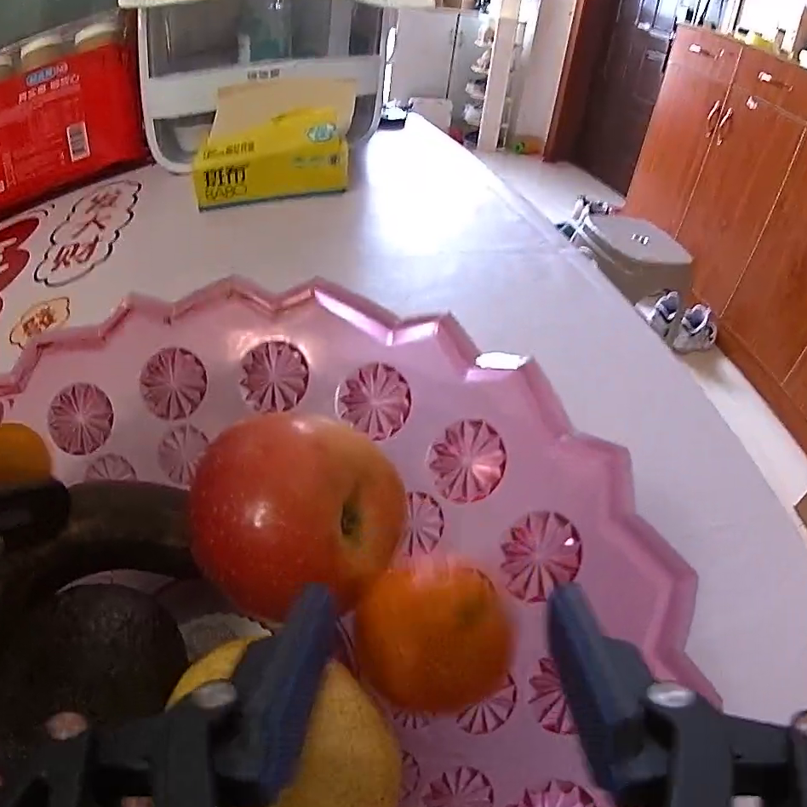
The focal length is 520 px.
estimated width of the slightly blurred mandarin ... 1.7 in
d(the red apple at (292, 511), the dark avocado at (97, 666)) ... 2.8 in
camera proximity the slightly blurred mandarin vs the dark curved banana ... the slightly blurred mandarin
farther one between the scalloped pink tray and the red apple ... the scalloped pink tray
